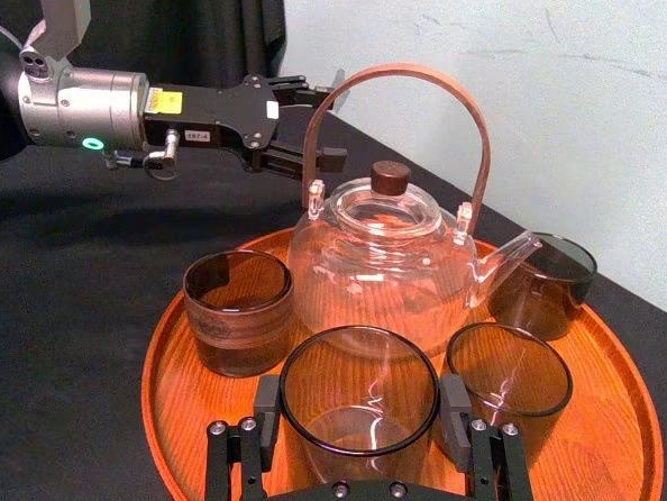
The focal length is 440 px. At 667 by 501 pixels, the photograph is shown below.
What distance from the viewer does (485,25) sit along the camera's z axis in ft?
1.654

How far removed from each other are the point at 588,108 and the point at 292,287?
1.121 feet

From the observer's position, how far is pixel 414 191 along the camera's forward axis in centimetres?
32.2

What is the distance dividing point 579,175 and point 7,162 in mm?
702

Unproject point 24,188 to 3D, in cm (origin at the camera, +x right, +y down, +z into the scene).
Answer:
(-36.6, -7.4, 52.8)

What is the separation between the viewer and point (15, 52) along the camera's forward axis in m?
0.316

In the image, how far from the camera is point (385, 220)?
0.972ft

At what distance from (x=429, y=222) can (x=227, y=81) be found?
0.850 meters

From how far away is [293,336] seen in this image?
33.1 cm

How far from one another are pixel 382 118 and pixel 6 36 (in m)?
0.524

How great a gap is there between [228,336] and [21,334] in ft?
0.571

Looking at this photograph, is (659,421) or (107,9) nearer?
(659,421)

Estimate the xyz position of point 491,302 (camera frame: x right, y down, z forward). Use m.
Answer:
(0.131, 0.043, 0.363)

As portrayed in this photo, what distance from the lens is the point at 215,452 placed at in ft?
0.478

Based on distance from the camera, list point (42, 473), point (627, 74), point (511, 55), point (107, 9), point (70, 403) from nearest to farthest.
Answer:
point (42, 473), point (70, 403), point (627, 74), point (511, 55), point (107, 9)

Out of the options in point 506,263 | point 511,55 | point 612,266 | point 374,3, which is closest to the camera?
point 506,263

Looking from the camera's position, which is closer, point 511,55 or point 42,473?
point 42,473

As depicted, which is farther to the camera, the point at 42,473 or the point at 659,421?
the point at 659,421

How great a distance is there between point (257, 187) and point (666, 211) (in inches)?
17.09

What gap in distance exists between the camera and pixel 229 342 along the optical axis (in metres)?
0.274

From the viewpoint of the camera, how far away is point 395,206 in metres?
0.305

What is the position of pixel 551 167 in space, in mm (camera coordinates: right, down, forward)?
(236, -89, 471)

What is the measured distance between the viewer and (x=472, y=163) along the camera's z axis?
57.4cm
